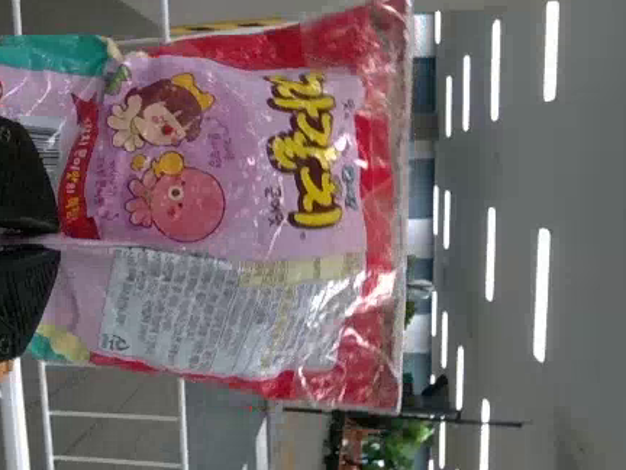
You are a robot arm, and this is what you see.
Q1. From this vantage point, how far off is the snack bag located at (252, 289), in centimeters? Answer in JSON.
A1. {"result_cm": 20.5}

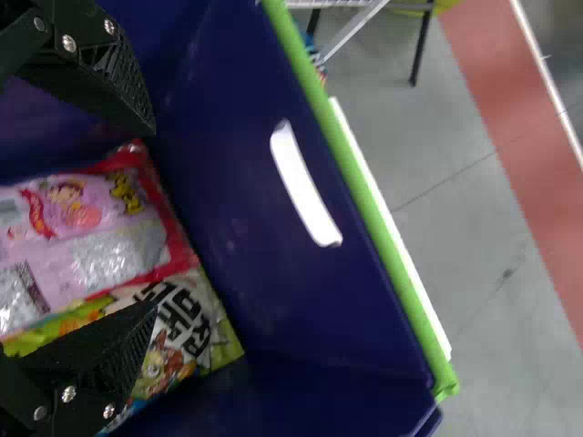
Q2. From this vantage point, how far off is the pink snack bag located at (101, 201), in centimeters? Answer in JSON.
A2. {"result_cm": 38.9}

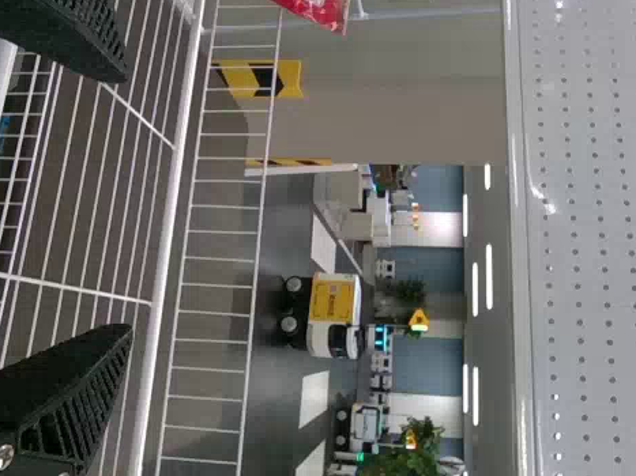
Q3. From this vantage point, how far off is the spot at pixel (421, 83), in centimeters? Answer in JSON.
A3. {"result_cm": 165.5}

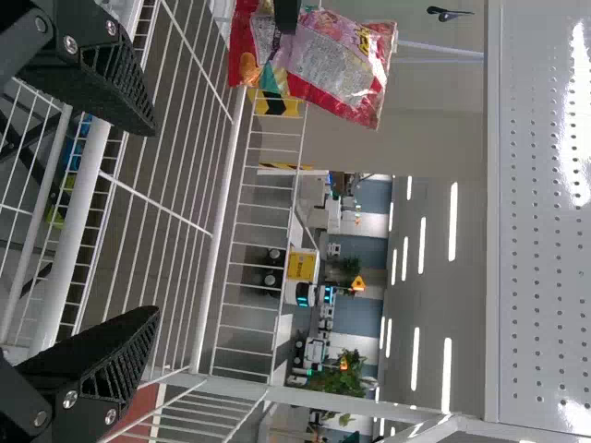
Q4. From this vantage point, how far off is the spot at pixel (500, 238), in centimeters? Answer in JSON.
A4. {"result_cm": 44.3}

